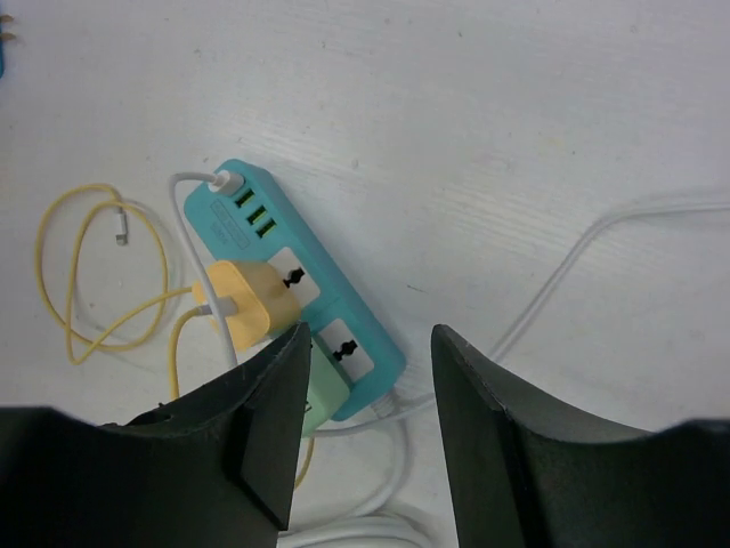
Compute the distance from the fingertips to the yellow plug seen at (245, 304). (Unit: meters)
0.085 metres.
How much further along its pointing direction must the tool tip go to reach the level of the green plug seen at (325, 397), in meters?
0.009 metres.
Left of the end effector or right of it, where's the green plug seen at (325, 397)?
Left.
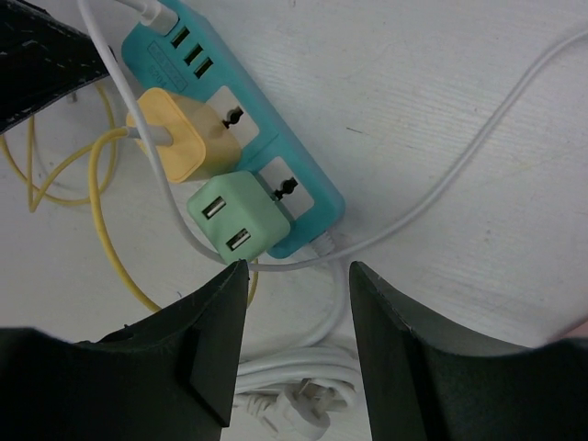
Compute the distance from the fingertips to the green USB adapter seen at (234, 220). (Unit: meters)
0.036 metres.
How much further along its pointing direction must the tool tip go to reach the level of the yellow adapter seen at (175, 139), in meters?
0.053 metres.
Left of the end effector or right of it, where's the yellow adapter seen at (175, 139)?
Left.
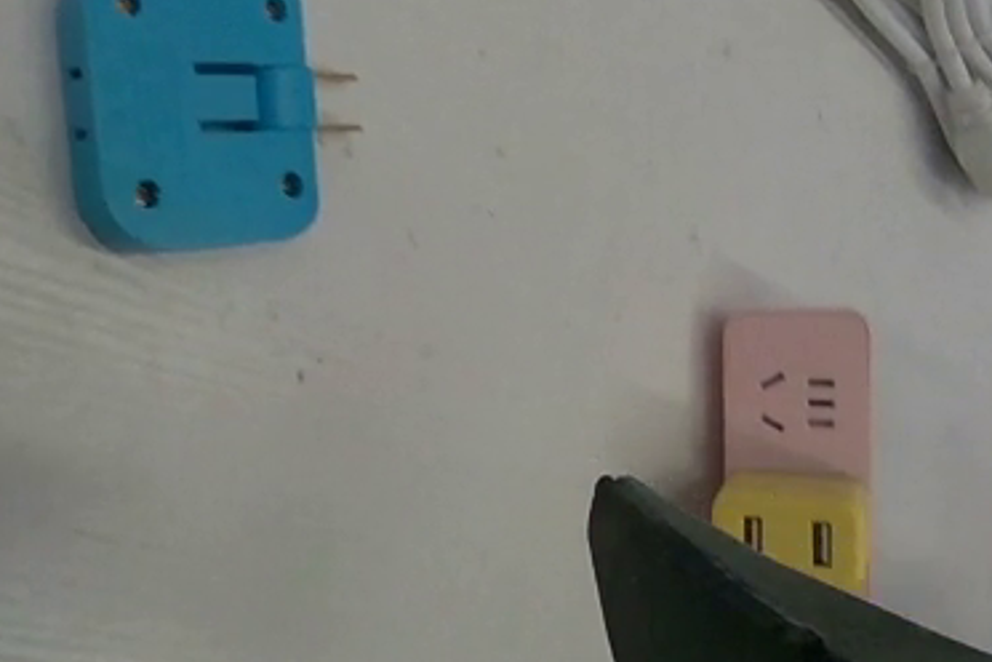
Compute the distance from the fingertips to the blue adapter. (Unit: meters)
0.105 metres.
